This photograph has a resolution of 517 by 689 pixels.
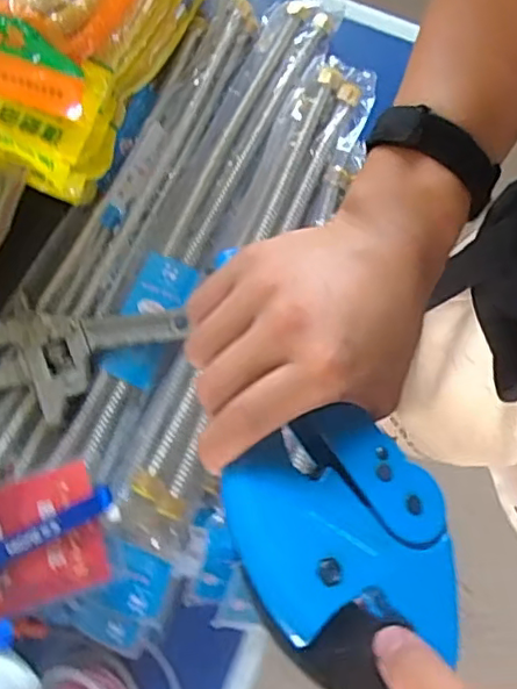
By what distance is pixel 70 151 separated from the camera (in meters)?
0.501

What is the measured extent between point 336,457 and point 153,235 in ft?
1.089

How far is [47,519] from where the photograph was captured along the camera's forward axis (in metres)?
0.535

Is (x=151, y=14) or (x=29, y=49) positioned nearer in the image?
(x=29, y=49)

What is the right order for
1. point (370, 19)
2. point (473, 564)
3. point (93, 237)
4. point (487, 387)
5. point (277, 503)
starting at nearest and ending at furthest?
point (277, 503)
point (487, 387)
point (93, 237)
point (370, 19)
point (473, 564)

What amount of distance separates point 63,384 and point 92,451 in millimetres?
59

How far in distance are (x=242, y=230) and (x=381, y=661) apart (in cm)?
37.0

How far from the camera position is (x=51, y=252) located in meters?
0.593

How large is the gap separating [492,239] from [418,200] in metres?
0.183

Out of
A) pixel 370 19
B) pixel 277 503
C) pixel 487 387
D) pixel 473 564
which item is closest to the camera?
pixel 277 503

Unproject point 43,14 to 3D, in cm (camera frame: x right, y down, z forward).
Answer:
(-15.9, -24.2, 46.2)

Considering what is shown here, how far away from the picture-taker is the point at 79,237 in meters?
0.594

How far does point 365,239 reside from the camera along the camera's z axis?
0.334 meters

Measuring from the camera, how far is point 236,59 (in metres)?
0.639

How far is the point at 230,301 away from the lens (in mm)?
328

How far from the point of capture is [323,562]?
30.7 centimetres

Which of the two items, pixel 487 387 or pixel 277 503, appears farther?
pixel 487 387

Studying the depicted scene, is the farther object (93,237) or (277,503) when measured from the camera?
(93,237)

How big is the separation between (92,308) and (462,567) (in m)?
1.102

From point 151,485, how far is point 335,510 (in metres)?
0.258

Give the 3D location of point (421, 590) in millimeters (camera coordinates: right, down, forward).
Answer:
(68, 102, 313)

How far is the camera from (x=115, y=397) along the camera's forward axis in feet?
1.886

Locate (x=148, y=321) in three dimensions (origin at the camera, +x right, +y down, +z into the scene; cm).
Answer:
(-9.3, -2.1, 57.0)
